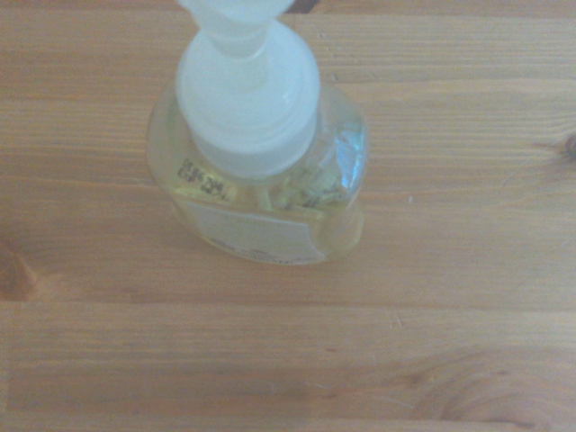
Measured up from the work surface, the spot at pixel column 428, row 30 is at 0.0 cm.
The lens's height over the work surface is 24.4 cm.
